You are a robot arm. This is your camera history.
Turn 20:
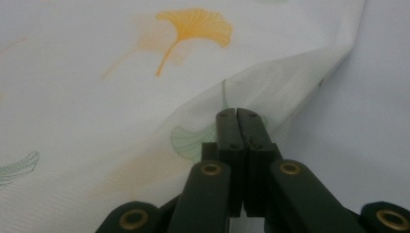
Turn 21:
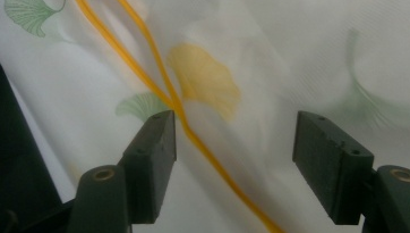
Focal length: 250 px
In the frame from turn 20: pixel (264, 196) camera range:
7.7 centimetres
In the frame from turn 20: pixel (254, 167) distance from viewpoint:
7.8 centimetres
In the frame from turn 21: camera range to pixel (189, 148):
16.8 centimetres
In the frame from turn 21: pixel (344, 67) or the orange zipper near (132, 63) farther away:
The orange zipper near (132, 63)
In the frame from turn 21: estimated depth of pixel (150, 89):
17.6 centimetres
